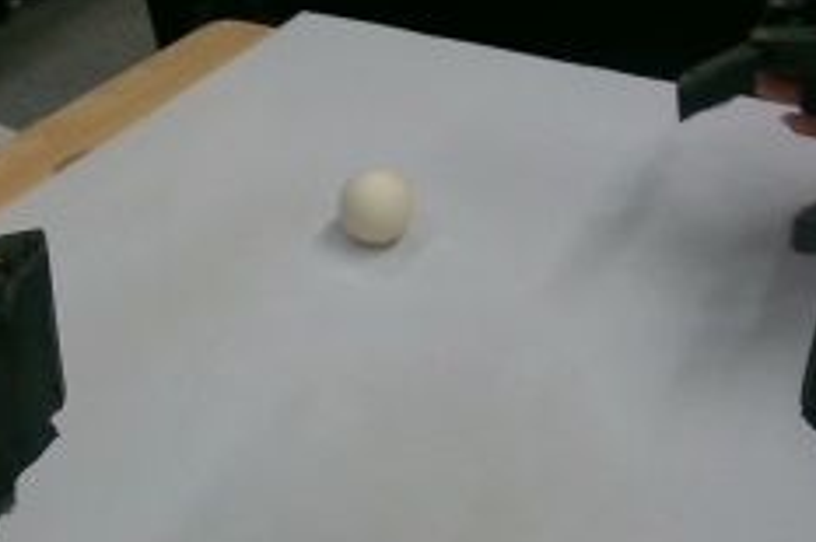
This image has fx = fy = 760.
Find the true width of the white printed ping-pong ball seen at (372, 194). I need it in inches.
1.4 in

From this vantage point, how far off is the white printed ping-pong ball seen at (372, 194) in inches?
15.6 in

